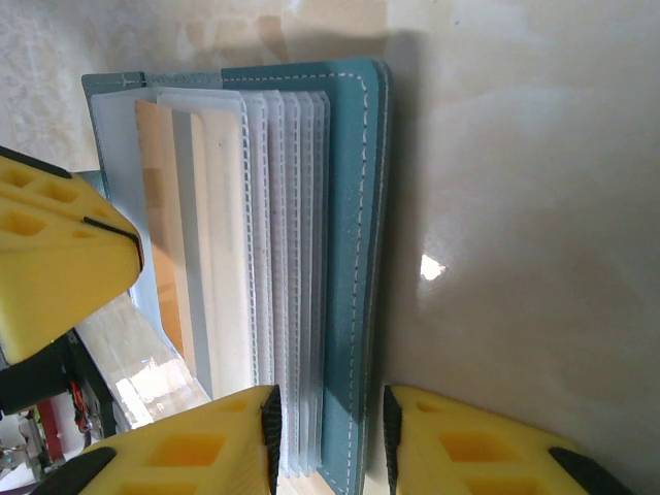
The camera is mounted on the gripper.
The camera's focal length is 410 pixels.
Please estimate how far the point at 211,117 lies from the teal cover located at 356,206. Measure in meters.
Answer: Around 0.035 m, point to point.
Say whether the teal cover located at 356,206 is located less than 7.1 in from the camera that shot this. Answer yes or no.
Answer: Yes
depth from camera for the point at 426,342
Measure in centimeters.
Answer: It's about 8.3 cm away.
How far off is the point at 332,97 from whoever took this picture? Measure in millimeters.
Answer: About 75 mm.
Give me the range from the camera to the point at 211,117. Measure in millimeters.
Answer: 82 mm or so.
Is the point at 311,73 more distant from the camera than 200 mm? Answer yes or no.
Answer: No
